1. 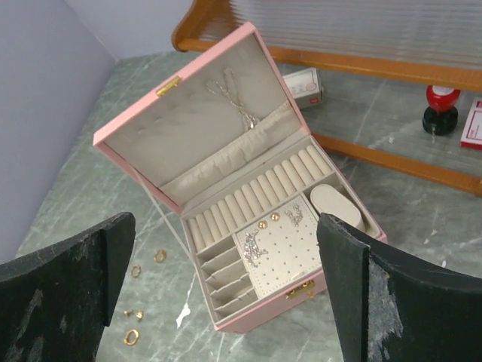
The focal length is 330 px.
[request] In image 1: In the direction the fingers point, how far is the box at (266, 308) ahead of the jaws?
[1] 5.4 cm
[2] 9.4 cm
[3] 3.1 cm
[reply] [1]
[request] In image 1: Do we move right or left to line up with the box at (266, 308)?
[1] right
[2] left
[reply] [1]
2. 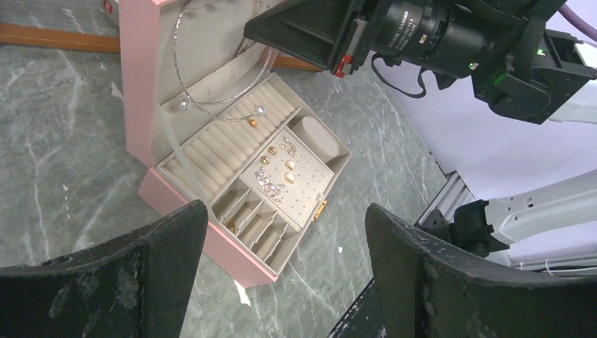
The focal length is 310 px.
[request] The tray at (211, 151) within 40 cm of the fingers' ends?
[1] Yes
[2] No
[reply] [1]
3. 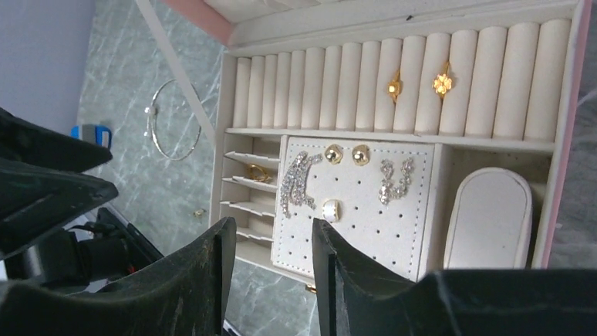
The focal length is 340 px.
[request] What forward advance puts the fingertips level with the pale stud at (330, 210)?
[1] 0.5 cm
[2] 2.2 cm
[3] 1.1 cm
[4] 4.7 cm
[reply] [4]
